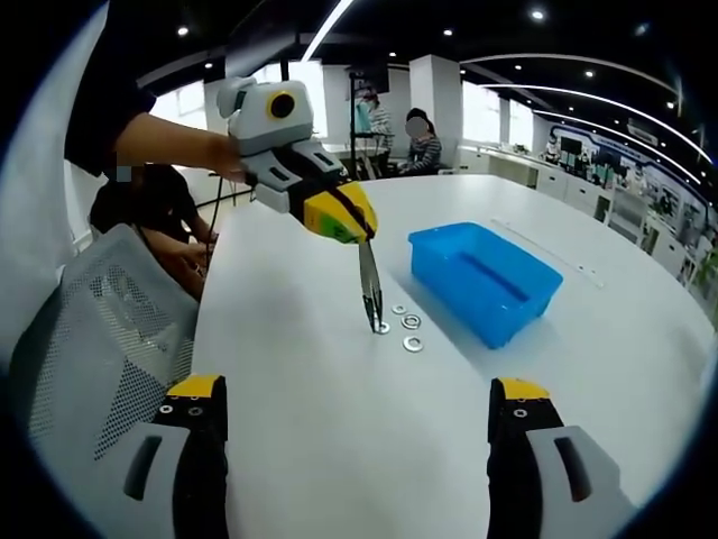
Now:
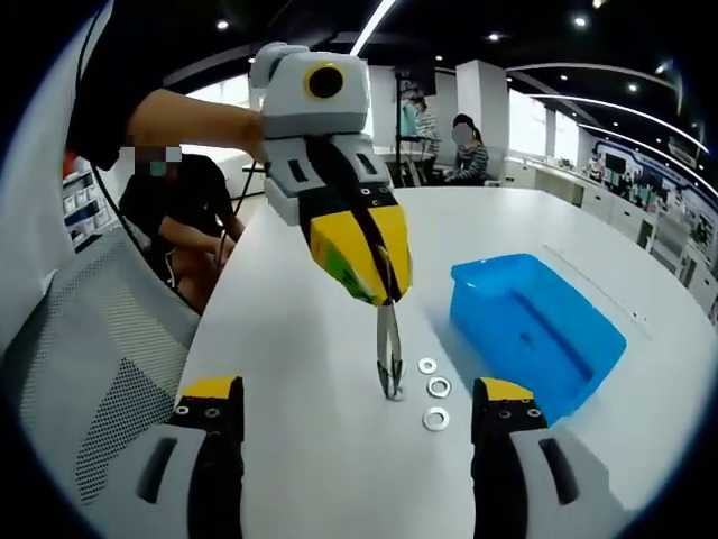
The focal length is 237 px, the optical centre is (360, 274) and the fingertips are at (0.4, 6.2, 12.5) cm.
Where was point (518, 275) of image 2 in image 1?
[467, 240]
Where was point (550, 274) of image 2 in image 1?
[492, 236]
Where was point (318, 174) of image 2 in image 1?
[293, 173]
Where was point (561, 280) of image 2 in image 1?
[501, 239]
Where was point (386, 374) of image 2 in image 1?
[372, 304]
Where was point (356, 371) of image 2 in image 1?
[340, 321]
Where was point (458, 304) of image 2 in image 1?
[417, 264]
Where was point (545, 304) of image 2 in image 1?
[493, 261]
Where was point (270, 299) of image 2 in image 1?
[258, 283]
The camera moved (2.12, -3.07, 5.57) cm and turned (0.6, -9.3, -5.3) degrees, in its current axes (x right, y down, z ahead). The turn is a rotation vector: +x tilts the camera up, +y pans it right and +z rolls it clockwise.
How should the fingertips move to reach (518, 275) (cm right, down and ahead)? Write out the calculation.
In image 1: (467, 240)
Lens distortion: too large to triangulate
Estimated depth ≈ 23.4 cm
Right of the camera ≈ 18.6 cm
Down from the camera ≈ 0.2 cm
Offset = (right, down, depth) - fingertips = (18.6, 0.2, 23.4) - (0.4, 6.2, 12.5) = (18.2, -6.0, 10.9) cm
Between the fingers? no
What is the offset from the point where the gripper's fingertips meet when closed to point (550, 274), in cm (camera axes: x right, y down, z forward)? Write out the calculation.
In image 1: (492, 236)
Lens distortion: too large to triangulate
Estimated depth ≈ 19.7 cm
Right of the camera ≈ 20.6 cm
Down from the camera ≈ 0.1 cm
Offset = (right, down, depth) - fingertips = (20.6, 0.1, 19.7) - (0.4, 6.2, 12.5) = (20.2, -6.1, 7.2) cm
Between the fingers? no
